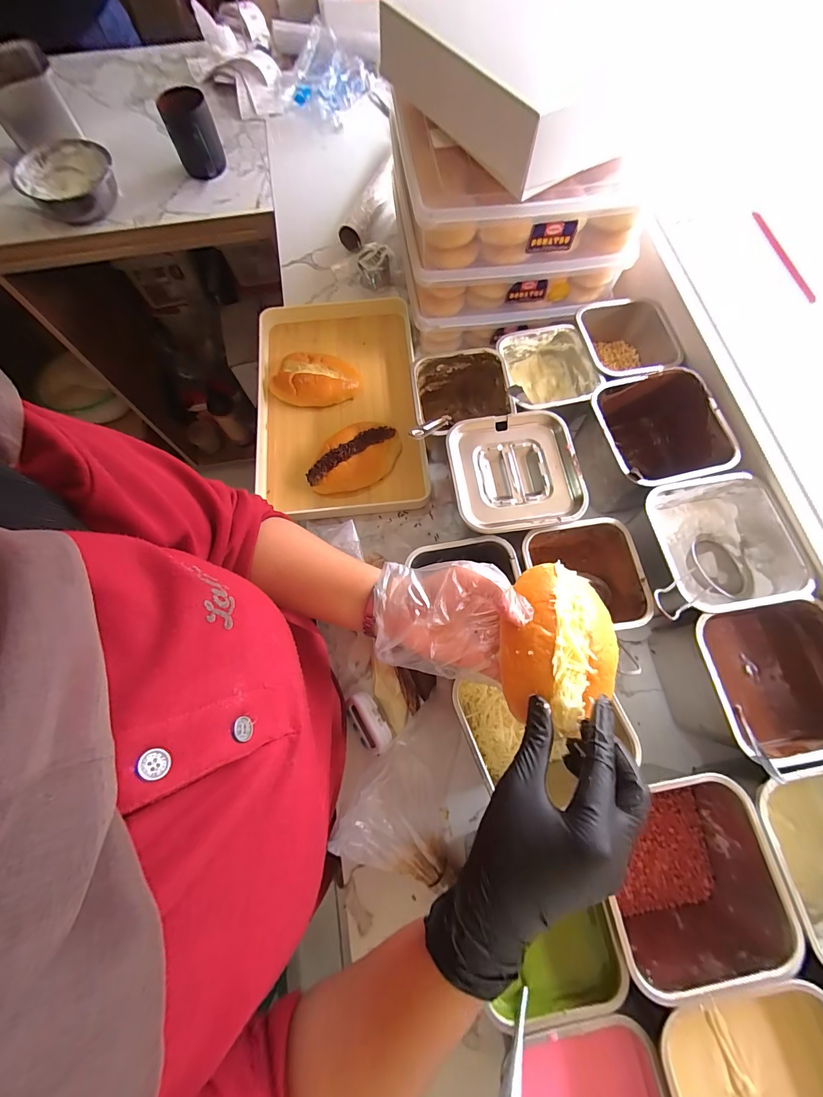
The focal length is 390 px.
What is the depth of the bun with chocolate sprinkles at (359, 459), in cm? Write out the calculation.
Edges: (305, 478), (401, 442)
Real span ≈ 14.0 cm
Apparent span = √((401 − 305)² + (478 − 442)²) = 103 px
Depth = focal length × real span ÷ apparent span = 390 × 14.0 ÷ 103 = 53.0 cm
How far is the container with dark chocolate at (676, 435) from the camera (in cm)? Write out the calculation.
Edges: (608, 446), (722, 414)
Real span ≈ 14.7 cm
Apparent span = √((722 − 608)² + (446 − 414)²) = 118 px
Depth = focal length × real span ÷ apparent span = 390 × 14.7 ÷ 118 = 48.6 cm
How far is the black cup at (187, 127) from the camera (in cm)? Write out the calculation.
Edges: (173, 87), (214, 178)
Real span ≈ 18.3 cm
Apparent span = √((214 − 173)² + (178 − 87)²) = 100 px
Depth = focal length × real span ÷ apparent span = 390 × 18.3 ÷ 100 = 71.4 cm
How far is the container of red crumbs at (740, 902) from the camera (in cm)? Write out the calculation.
Edges: (670, 779), (723, 991)
Real span ≈ 19.5 cm
Apparent span = √((723 − 670)² + (991 − 779)²) = 219 px
Depth = focal length × real span ÷ apparent span = 390 × 19.5 ÷ 219 = 34.7 cm
